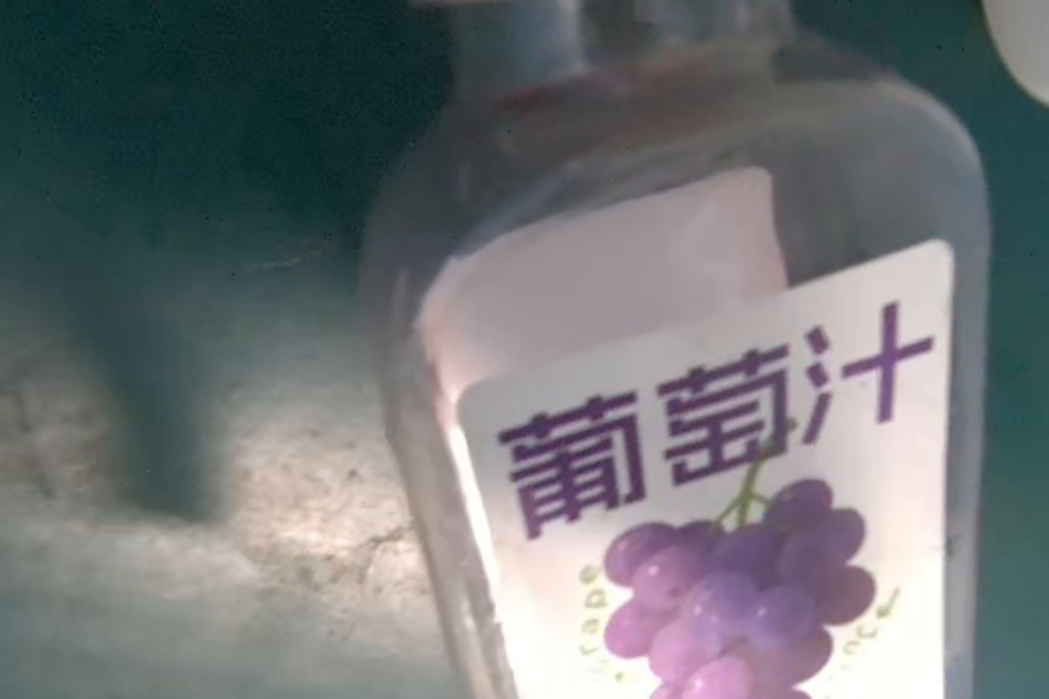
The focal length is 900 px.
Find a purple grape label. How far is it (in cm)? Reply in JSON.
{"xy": [706, 472], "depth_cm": 9.3}
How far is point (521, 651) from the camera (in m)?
0.10
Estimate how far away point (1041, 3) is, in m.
0.10
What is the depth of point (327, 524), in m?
0.13
